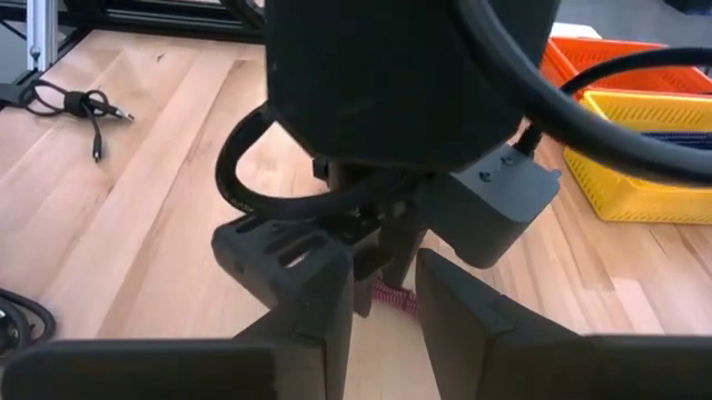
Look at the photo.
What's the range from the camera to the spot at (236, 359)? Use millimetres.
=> 35 millimeters
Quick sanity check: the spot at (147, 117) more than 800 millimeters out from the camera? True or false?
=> false
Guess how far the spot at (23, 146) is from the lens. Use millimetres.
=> 327 millimeters
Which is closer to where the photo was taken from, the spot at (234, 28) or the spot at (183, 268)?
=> the spot at (183, 268)
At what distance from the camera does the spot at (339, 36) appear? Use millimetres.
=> 70 millimeters
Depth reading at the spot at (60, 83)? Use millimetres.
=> 392 millimeters
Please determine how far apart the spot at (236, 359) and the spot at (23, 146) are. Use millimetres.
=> 417 millimeters
